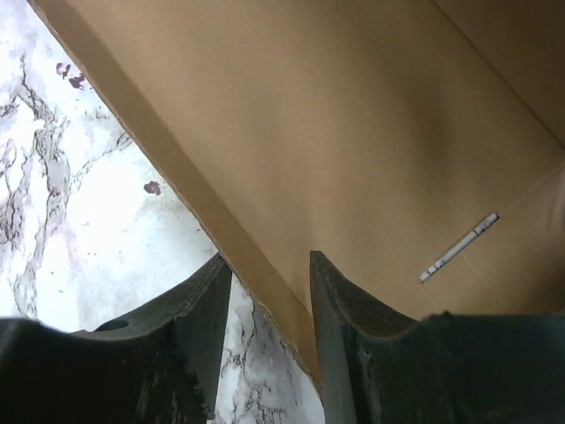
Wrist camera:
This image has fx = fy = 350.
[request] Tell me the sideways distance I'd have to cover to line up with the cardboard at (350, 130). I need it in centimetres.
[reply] Best guess: 4.2 cm right.
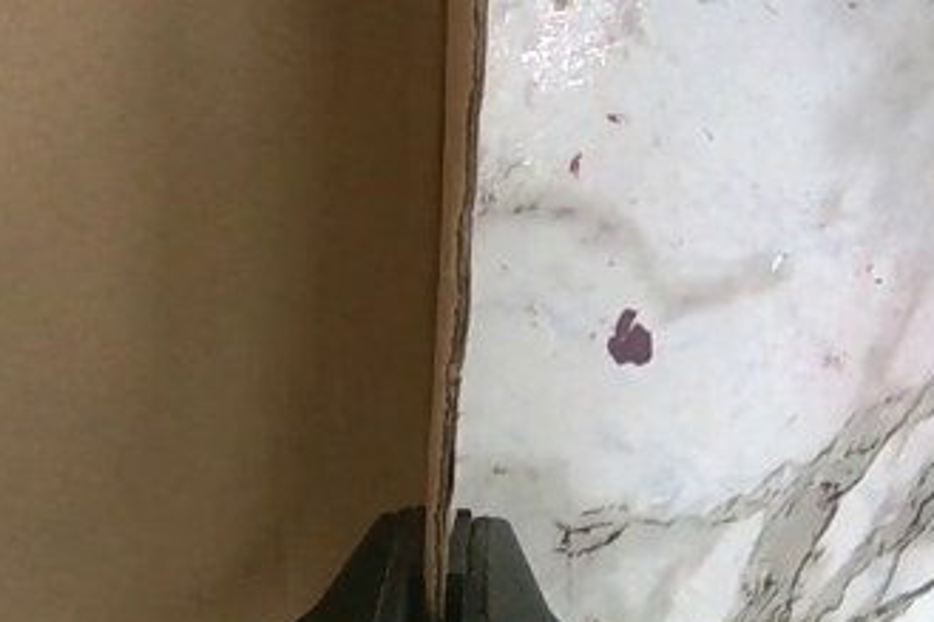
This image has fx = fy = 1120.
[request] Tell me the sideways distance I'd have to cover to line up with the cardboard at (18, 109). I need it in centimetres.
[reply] Best guess: 5.1 cm left.
